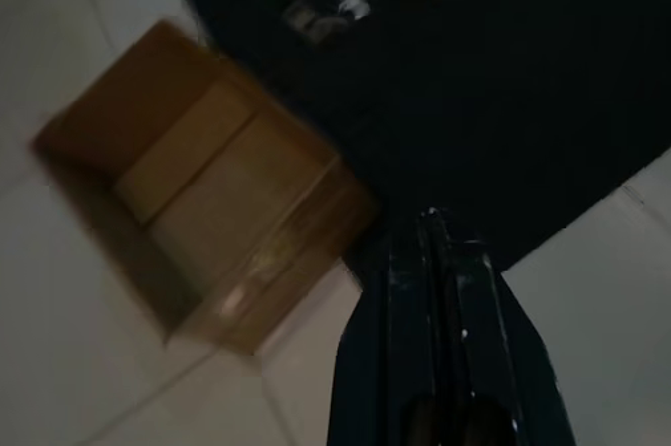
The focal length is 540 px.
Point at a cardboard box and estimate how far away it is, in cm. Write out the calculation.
Location: (222, 207)
Edges: (92, 87), (302, 296)
Size in the image = sqrt((302 - 92)^2 + (296 - 87)^2) = 296 px
Physical size ≈ 44.3 cm
Depth = focal length * physical size / size in the image = 540 * 44.3 / 296 = 80.8 cm
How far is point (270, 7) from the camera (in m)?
1.01
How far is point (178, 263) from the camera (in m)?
0.83
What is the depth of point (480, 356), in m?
0.07
